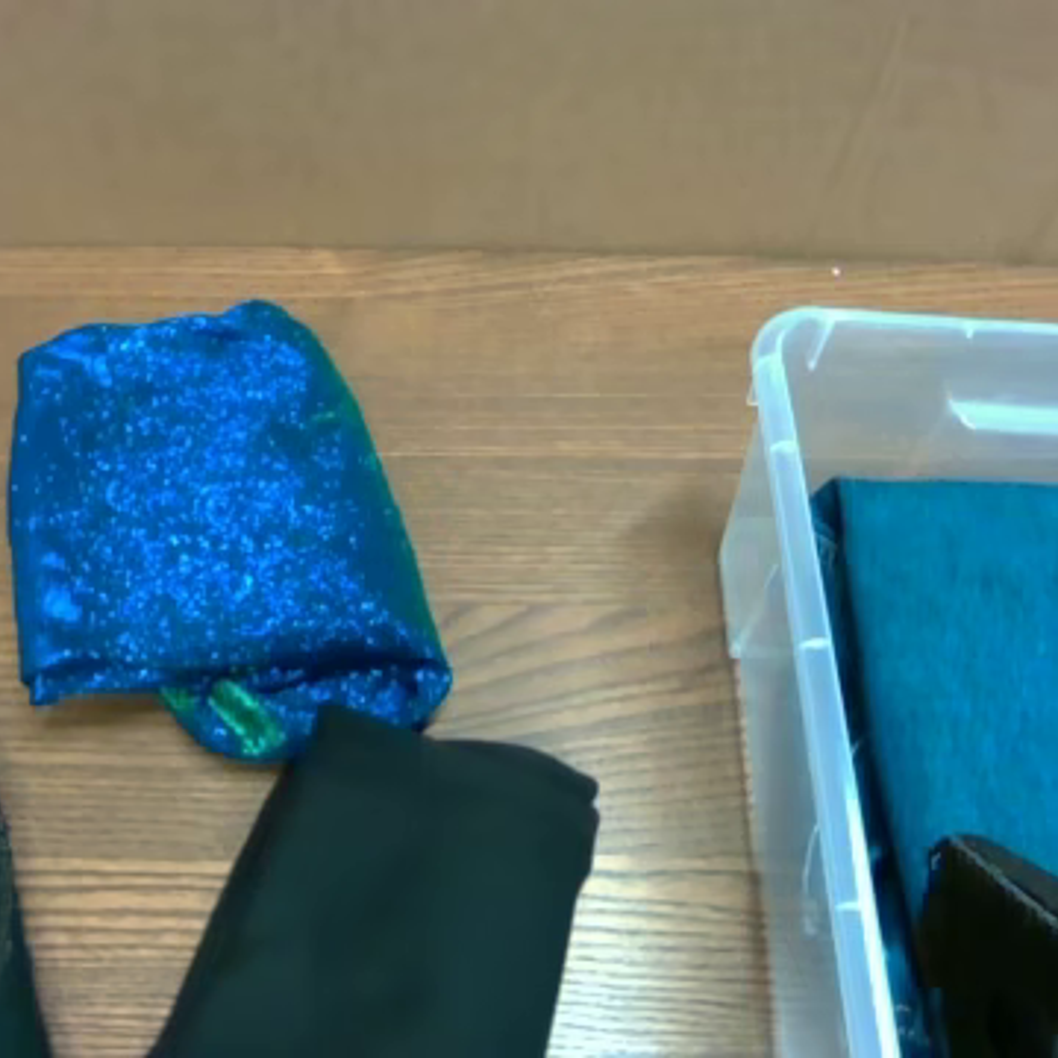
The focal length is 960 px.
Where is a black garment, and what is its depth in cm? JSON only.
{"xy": [383, 944], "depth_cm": 32.8}
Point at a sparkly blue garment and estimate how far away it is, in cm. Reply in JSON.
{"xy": [218, 589], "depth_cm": 39.6}
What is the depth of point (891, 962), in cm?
31.8
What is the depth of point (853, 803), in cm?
27.3
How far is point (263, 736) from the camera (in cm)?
39.5
